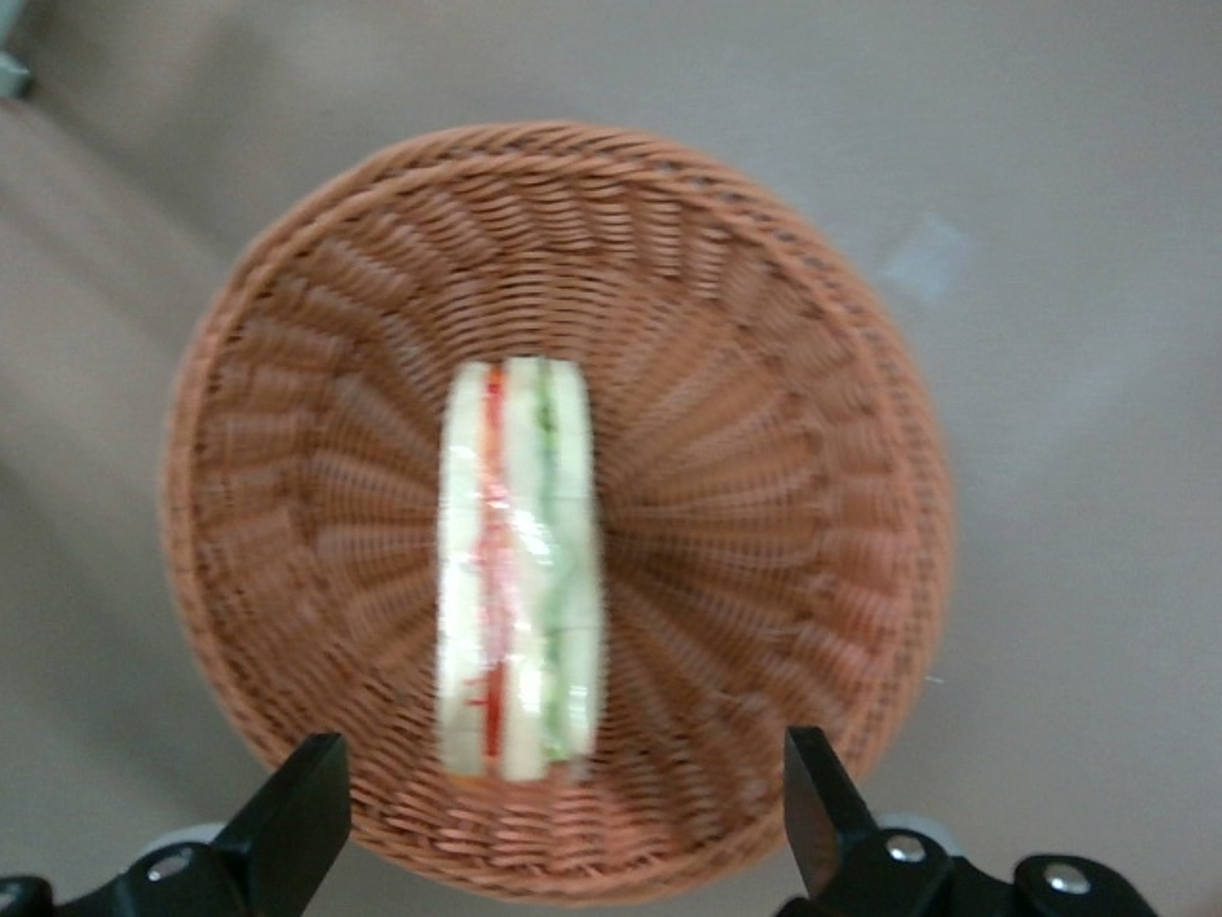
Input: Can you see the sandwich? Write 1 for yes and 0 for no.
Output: 1
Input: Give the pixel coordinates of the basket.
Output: (762, 575)
